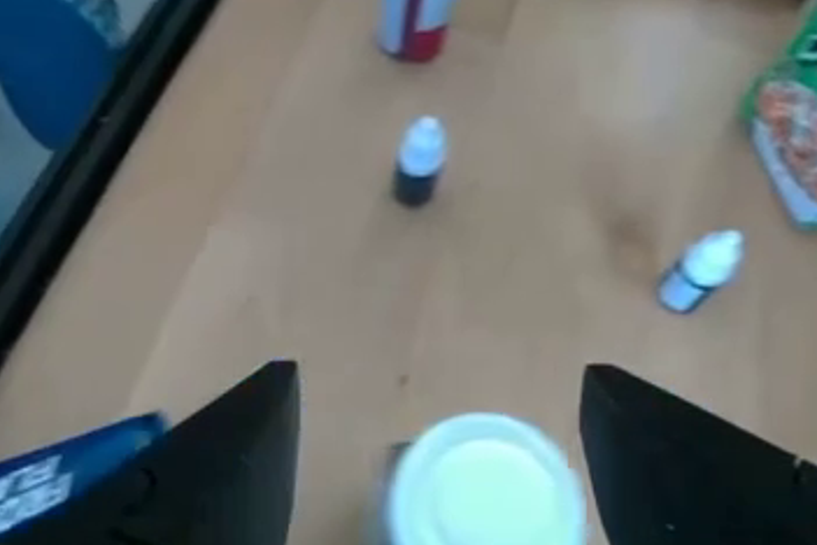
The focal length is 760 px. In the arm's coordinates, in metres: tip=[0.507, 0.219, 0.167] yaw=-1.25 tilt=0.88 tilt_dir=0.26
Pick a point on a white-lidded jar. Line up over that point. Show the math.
White-lidded jar: at (487, 513)
Where the gripper would land: (402, 504)
Gap right in the image ≈ 0.018 m
Gap up in the image ≈ -0.002 m
Image right, in the arm's axes = (cos(yaw), sin(yaw)) = (cos(-1.25), sin(-1.25)) = (0.315, -0.949)
Image up, in the arm's axes = (-sin(yaw), cos(yaw)) = (0.949, 0.315)
Move = gap right × image right + gap up × image up = 0.018 × (0.315, -0.949) + (-0.002) × (0.949, 0.315) = (0.004, -0.018) m
New position = tip + move = (0.507, 0.219) + (0.004, -0.018) = (0.511, 0.201) m
Length of the move = √(0.004² + (-0.018)²) = 0.018 m
Already lined up (within 0.02 m)? 0.018 < 0.02, so yes
